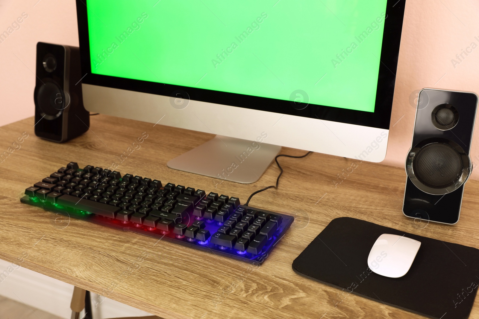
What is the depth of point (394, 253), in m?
0.561
